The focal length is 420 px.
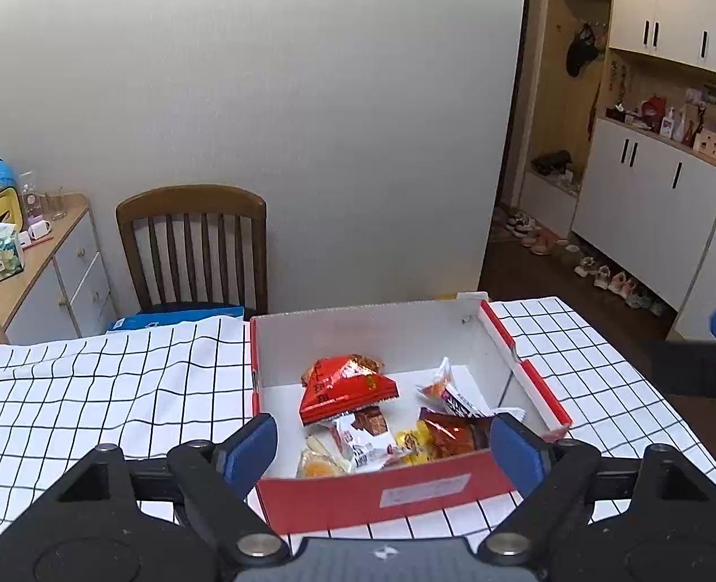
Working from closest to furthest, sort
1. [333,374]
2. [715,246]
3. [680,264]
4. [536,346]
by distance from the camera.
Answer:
[333,374] < [536,346] < [715,246] < [680,264]

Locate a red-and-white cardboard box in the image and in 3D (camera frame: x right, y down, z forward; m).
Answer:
(366, 494), at (0.005, 0.160, 0.307)

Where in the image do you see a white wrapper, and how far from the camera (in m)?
(358, 440), 0.397 m

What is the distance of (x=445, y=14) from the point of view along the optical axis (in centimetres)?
97.7

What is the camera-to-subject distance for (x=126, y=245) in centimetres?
106.4

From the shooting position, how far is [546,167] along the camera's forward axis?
8.889ft

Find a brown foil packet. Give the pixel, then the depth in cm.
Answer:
(454, 434), 36.2 cm

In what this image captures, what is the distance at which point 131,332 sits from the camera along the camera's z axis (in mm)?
562

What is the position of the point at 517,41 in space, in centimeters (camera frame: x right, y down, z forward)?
(46.7, -76.6, 105.4)

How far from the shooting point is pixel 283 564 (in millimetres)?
55

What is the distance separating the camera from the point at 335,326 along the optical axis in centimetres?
47.0

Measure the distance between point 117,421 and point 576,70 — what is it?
3.202m

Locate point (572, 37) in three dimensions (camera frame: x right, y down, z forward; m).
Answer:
(1.483, -1.849, 2.341)

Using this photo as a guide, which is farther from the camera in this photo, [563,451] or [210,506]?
[563,451]

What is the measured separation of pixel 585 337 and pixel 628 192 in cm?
185.9

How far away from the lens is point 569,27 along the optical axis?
2.296 metres

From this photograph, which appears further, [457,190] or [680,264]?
[680,264]

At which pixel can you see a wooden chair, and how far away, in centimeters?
(194,247), 114.4 centimeters

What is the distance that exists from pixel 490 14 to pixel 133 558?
1.336 meters

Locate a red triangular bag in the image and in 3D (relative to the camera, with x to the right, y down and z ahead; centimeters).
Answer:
(346,391), at (-1.2, 10.2, 42.5)

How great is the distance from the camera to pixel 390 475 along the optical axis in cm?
29.4

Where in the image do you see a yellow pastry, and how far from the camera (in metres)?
(315, 464), 0.368 metres

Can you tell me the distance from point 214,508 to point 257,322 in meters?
0.385
